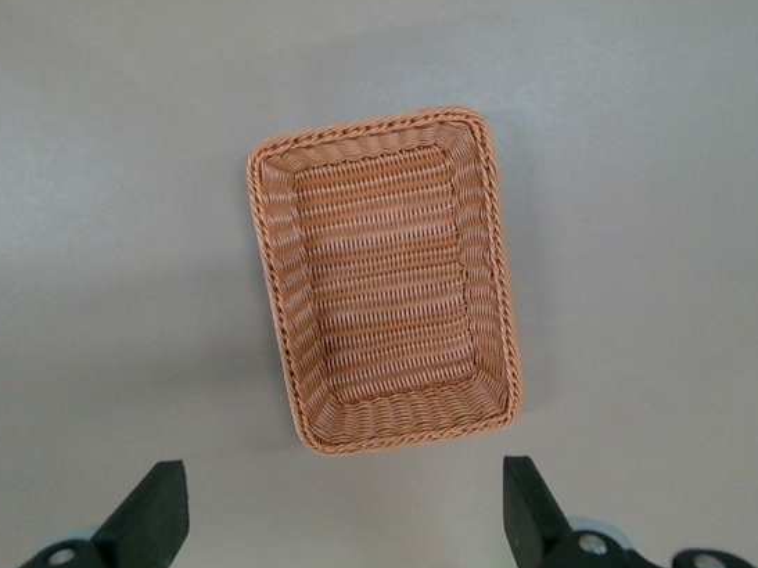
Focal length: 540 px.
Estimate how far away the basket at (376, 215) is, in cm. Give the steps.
Actual span ≈ 33.9 cm
Edges: (362, 122), (418, 441)
Span in the image = √((418 - 362)² + (441 - 122)²) = 324 px
Depth = focal length · actual span / span in the image = 540 · 33.9 / 324 = 56.5 cm
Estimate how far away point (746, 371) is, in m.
0.62
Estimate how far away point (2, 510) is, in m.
0.66
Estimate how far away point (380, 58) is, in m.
0.57
